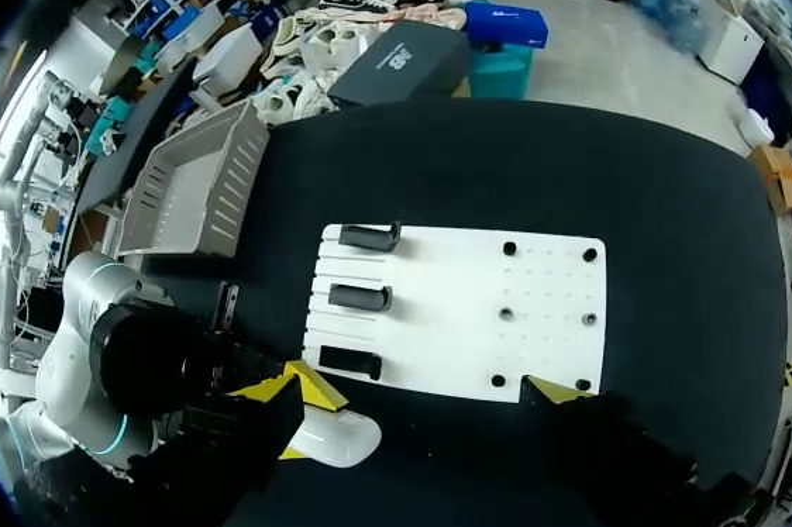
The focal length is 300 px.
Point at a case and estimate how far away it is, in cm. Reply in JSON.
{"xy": [336, 436], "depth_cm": 12.4}
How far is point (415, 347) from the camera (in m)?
0.271
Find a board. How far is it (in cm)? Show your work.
Position in the image: (462, 317)
Edge pixels: (449, 397), (462, 228)
Size in the image = √((462 − 449)² + (397 − 228)²) = 169 px
Actual size ≈ 16.1 cm
Distance from the camera = focal length × actual size ÷ size in the image = 300 × 16.1 ÷ 169 = 28.6 cm
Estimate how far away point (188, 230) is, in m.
0.415
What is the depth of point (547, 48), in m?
1.252
